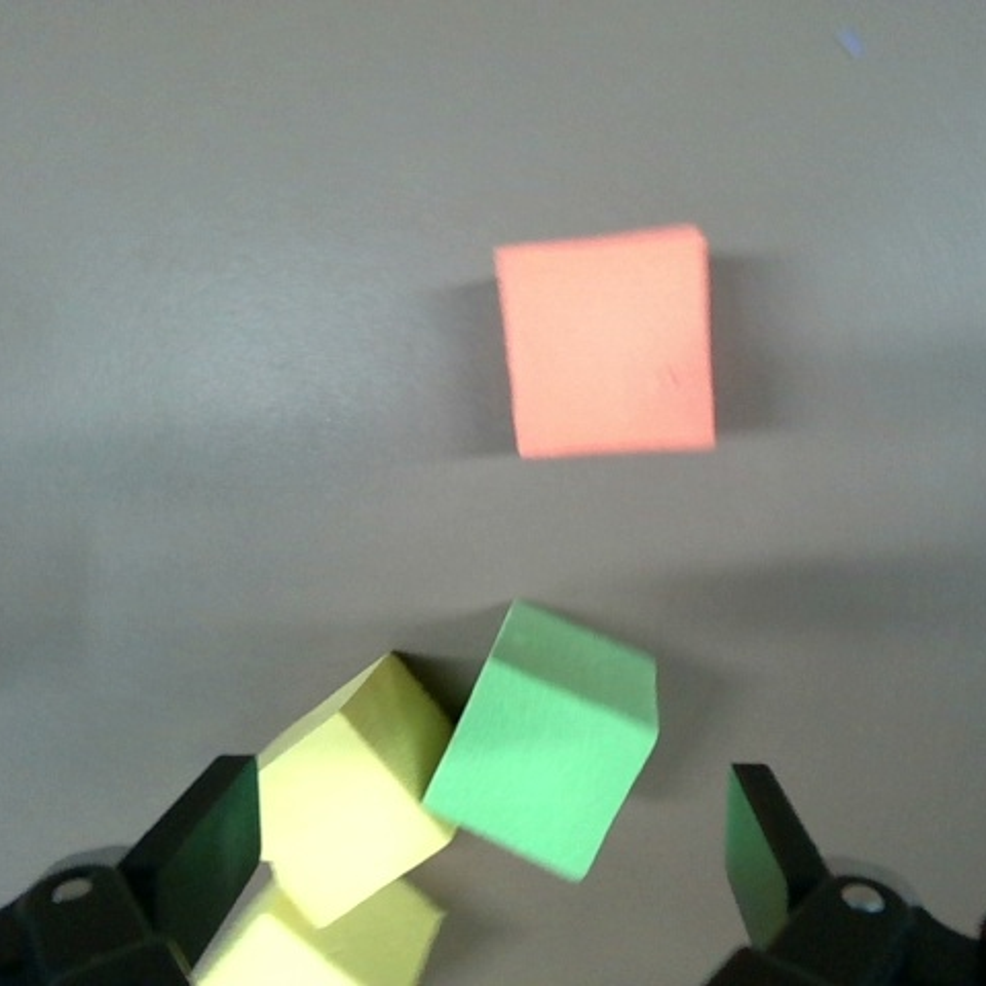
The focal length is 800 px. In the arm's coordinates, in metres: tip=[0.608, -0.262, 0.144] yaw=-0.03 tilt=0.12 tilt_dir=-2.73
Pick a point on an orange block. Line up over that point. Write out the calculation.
Orange block: at (609, 344)
Spot straight below the gripper: (560, 607)
Offset right in the image ≈ 0.022 m
Offset up in the image ≈ 0.098 m
Image right, in the arm's axes = (cos(yaw), sin(yaw)) = (cos(-0.03), sin(-0.03)) = (1.000, -0.030)
Image up, in the arm's axes = (-sin(yaw), cos(yaw)) = (0.030, 1.000)
Move = offset right · image right + offset up · image up = 0.022 · (1.000, -0.030) + 0.098 · (0.030, 1.000) = (0.025, 0.097) m
Goal = tip + move = (0.608, -0.262) + (0.025, 0.097) = (0.633, -0.165) m
Length of the move = √(0.025² + 0.097²) = 0.100 m
Lined up already (within 0.02 m)? 0.100 ≥ 0.02, so no
